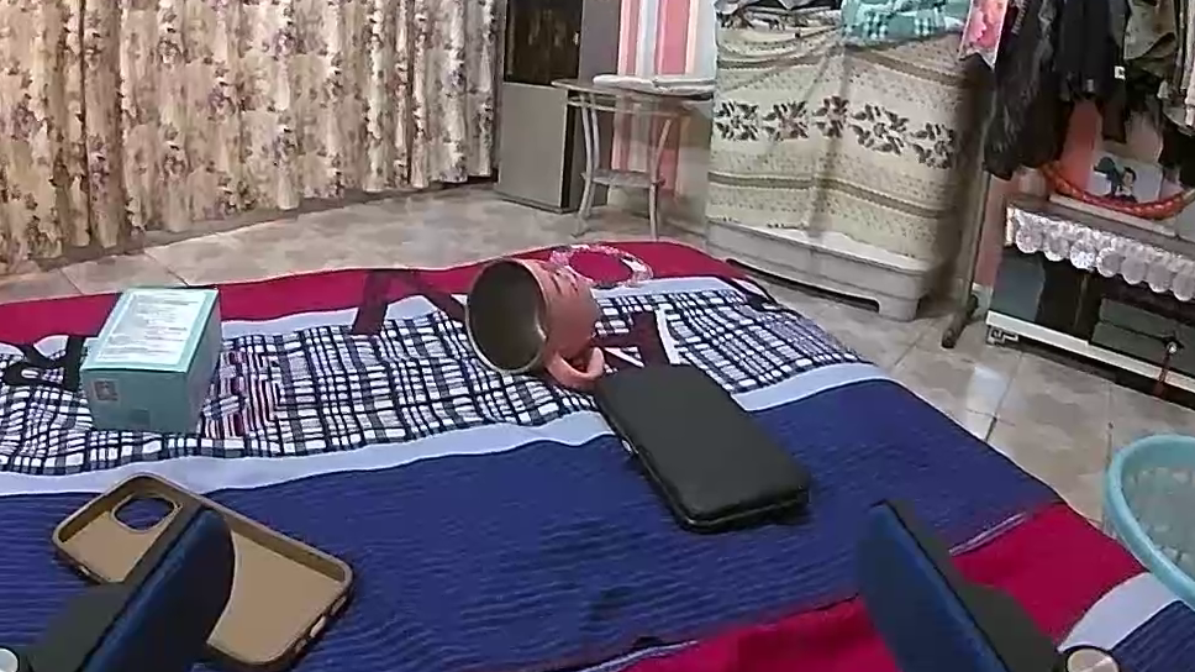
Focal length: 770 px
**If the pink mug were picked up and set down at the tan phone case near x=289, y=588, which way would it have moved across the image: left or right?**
left

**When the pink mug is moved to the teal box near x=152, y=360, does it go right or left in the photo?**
left

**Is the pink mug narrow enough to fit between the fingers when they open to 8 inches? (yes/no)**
yes

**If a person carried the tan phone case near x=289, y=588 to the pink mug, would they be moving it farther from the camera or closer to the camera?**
farther

